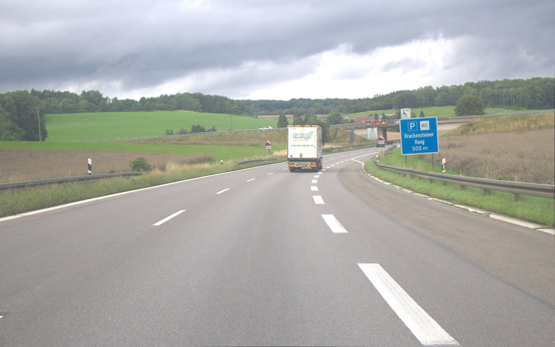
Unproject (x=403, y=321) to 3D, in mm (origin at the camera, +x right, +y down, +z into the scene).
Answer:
(1194, 1407, 9261)

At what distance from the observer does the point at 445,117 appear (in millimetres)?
65823

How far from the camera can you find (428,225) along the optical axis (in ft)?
70.7

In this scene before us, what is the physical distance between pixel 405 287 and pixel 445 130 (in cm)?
5531

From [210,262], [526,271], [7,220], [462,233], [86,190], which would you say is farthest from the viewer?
[86,190]

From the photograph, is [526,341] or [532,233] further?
[532,233]

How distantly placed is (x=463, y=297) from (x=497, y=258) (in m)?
3.73

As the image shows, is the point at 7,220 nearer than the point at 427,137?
Yes

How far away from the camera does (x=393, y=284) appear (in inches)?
469

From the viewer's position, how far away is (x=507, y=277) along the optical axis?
12567 millimetres

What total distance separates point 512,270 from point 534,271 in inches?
14.5

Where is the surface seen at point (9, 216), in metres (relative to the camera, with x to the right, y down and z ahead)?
(-6.48, 1.13, 24.11)

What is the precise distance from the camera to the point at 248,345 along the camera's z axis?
26.3 feet

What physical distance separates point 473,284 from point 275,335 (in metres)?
4.20

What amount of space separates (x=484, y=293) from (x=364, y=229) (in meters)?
9.41

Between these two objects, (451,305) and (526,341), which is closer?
(526,341)

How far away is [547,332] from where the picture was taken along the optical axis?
28.3 feet

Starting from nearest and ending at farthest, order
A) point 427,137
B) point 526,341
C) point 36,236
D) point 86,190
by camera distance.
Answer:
1. point 526,341
2. point 36,236
3. point 86,190
4. point 427,137

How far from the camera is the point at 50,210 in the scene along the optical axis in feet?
87.2

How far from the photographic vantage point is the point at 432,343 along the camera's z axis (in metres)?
8.18

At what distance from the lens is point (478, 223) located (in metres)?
22.0

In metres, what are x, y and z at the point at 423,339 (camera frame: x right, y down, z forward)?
(1.25, 1.42, 8.37)

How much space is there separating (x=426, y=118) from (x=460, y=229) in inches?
1824
